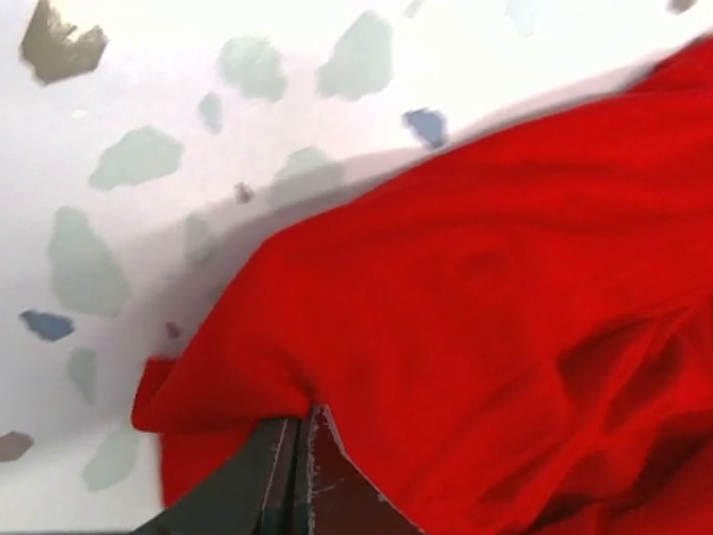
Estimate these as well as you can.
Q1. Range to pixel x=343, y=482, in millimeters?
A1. I'd estimate 91 mm.

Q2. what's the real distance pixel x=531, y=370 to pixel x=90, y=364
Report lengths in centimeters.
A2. Approximately 13.3 cm.

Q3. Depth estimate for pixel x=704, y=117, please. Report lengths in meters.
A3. It's about 0.206 m away.

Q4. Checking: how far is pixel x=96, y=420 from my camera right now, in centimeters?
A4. Close to 14.7 cm.

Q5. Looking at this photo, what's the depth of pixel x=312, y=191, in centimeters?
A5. Maybe 15.9 cm.

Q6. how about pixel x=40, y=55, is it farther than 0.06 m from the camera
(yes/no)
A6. Yes.

